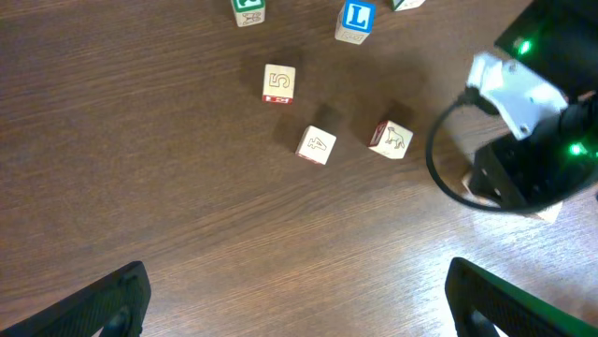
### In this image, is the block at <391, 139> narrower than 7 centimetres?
Yes

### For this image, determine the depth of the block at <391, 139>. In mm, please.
About 313 millimetres

